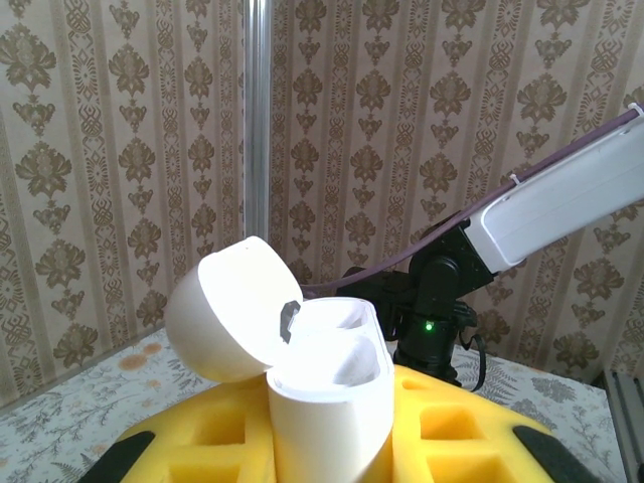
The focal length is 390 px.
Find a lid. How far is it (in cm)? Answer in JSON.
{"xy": [224, 309], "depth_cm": 6.8}
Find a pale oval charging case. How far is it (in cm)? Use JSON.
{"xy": [336, 437], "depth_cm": 5.8}
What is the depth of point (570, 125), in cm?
60.0
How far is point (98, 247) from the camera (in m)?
0.61
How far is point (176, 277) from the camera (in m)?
0.76
